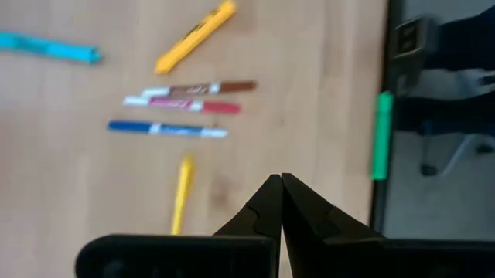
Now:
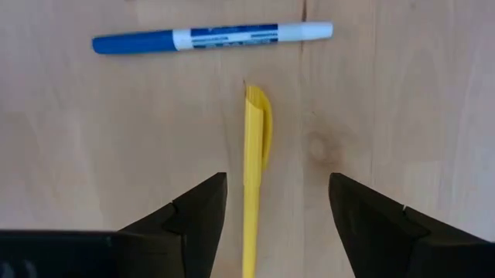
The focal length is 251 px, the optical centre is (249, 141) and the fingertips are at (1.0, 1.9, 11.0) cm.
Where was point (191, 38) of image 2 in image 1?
[159, 129]
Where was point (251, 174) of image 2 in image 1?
[179, 200]
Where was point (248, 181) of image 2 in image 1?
[177, 203]
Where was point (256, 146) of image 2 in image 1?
[183, 186]
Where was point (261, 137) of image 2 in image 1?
[186, 181]
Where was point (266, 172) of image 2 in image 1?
[187, 200]
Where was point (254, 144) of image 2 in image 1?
[182, 185]
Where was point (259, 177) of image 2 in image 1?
[183, 202]
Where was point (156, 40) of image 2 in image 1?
[140, 128]
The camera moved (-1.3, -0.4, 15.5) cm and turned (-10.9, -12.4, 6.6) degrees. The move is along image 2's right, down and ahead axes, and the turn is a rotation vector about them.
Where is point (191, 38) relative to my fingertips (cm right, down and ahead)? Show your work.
Same point in image 1: (159, 129)
Lens distortion: small
Without the rotation = (159, 129) rotated by (10.9, 12.4, -6.6) degrees = (212, 89)
Shift in y = 89 − 38 = 51 px
Pixels from centre = 89 − 141 = -52 px
Depth = (focal length × move down − pixels from centre × move ahead) ÷ shift = (251 × (-0.4) − (-52) × 15.5) ÷ 51 = (-100.4 − (-806)) ÷ 51 = 705.6 ÷ 51 = 13.8 cm
Right of the camera = (x − centre x) × depth ÷ focal length = (191 − 249) × 13.8 ÷ 251 = -3.2 cm
Down from the camera = (y − centre y) × depth ÷ focal length = (38 − 141) × 13.8 ÷ 251 = -5.7 cm
Offset = (right, down, depth) − fingertips = (-3.2, -5.7, 13.8) − (1.0, 1.9, 11.0) = (-4.2, -7.6, 2.8) cm
Would closing now pinch that exact spot? no
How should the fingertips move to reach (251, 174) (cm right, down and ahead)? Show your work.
Same point in image 1: (179, 200)
Lens distortion: small
Without the rotation = (179, 200) rotated by (10.9, 12.4, -6.6) degrees = (240, 154)
Shift in y = 154 − 174 = -20 px
Pixels from centre = 154 − 141 = 13 px
Depth = (focal length × move down − pixels from centre × move ahead) ÷ shift = (251 × (-0.4) − 13 × 15.5) ÷ (-20) = (-100.4 − 201.5) ÷ (-20) = -301.9 ÷ (-20) = 15.1 cm
Right of the camera = (x − centre x) × depth ÷ focal length = (251 − 249) × 15.1 ÷ 251 = 0.1 cm
Down from the camera = (y − centre y) × depth ÷ focal length = (174 − 141) × 15.1 ÷ 251 = 2.0 cm
Offset = (right, down, depth) − fingertips = (0.1, 2.0, 15.1) − (1.0, 1.9, 11.0) = (-0.9, 0.1, 4.1) cm
Would closing now pinch that exact spot? no
